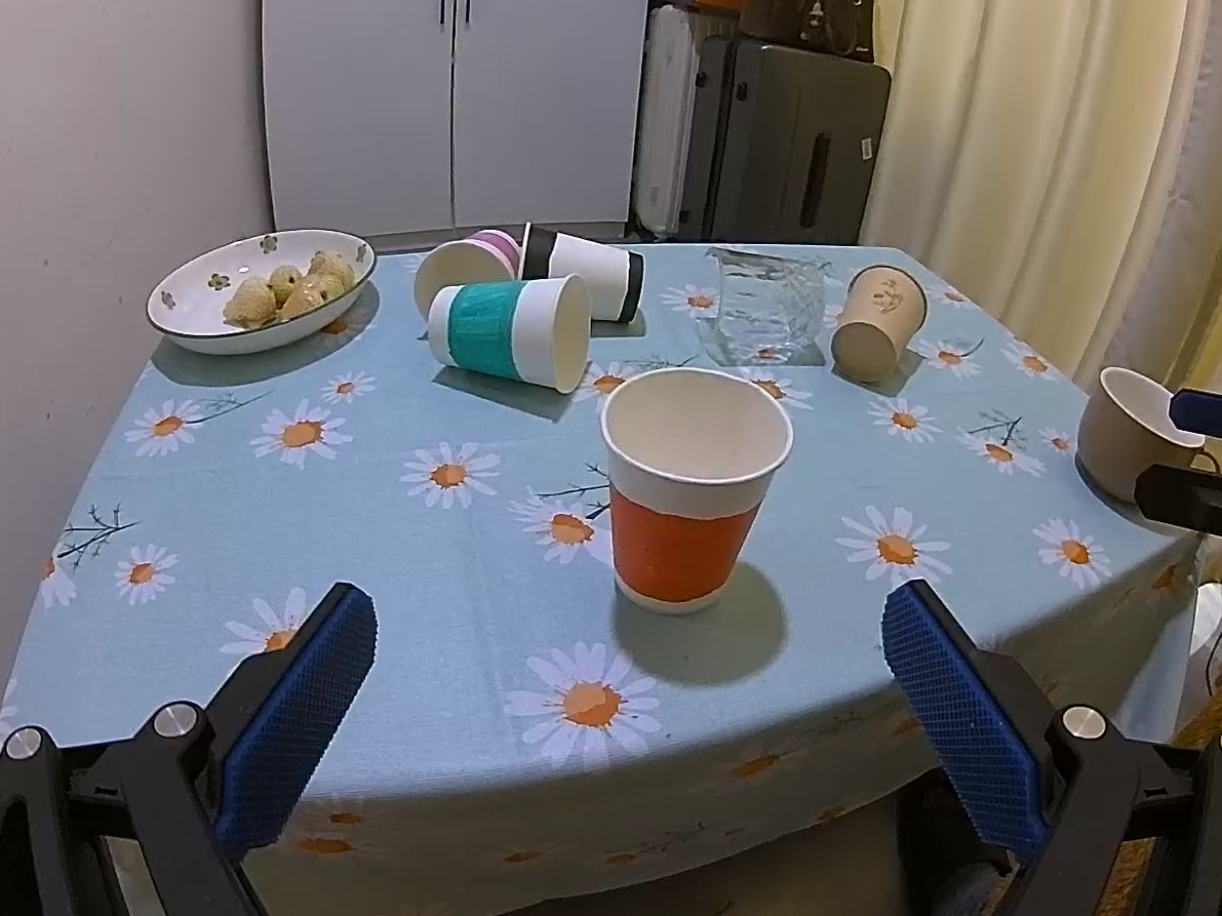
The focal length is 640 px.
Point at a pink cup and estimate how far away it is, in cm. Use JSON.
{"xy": [467, 262], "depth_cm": 42.0}
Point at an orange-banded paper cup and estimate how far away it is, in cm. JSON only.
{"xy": [693, 487], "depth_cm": 21.8}
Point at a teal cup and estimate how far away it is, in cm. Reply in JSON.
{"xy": [508, 339], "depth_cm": 37.3}
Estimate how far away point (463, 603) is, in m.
0.268
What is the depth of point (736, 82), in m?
1.204
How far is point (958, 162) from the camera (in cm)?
109.6
